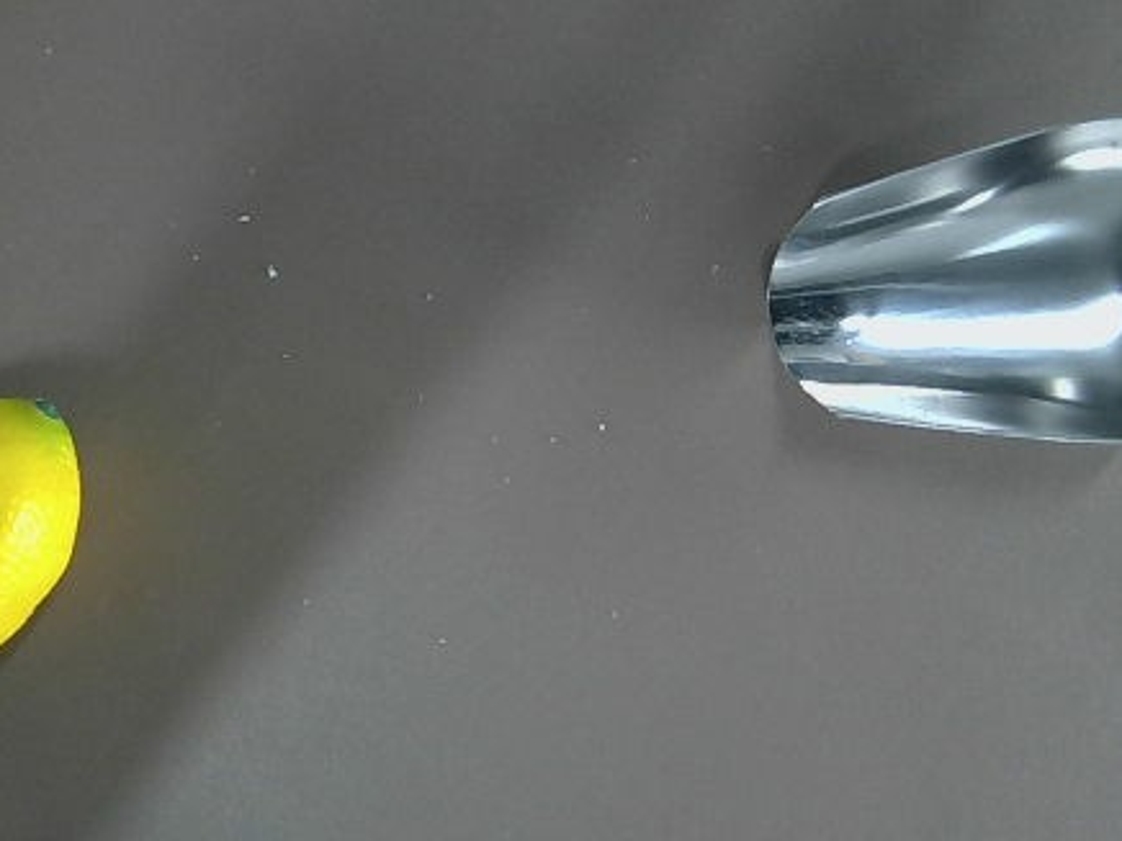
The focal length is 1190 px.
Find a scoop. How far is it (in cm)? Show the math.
Location: (1092, 279)
Edges: (1060, 127), (1060, 438)
Apparent size = 438 − 127 = 311 px
Physical size ≈ 9.5 cm
Distance from the camera = focal length × physical size / apparent size = 1190 × 9.5 / 311 = 36.4 cm
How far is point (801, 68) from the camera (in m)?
0.386
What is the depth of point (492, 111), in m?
0.384
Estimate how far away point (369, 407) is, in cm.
38.5
